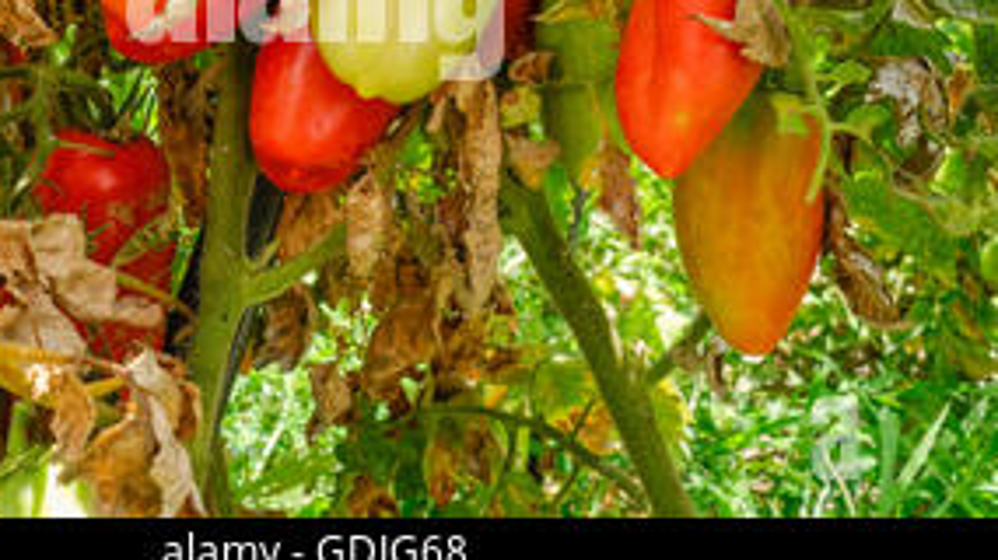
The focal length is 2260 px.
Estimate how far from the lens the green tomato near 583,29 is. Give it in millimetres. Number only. 650
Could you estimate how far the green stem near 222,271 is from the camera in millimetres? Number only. 663
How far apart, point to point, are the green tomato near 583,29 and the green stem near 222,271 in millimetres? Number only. 126
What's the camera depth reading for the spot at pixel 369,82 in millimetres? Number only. 619
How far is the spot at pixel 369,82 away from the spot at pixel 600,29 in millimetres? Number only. 74
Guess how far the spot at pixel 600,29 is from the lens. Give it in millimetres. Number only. 649
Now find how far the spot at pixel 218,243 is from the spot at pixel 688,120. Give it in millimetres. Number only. 145
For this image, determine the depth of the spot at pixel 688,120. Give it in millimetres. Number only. 614
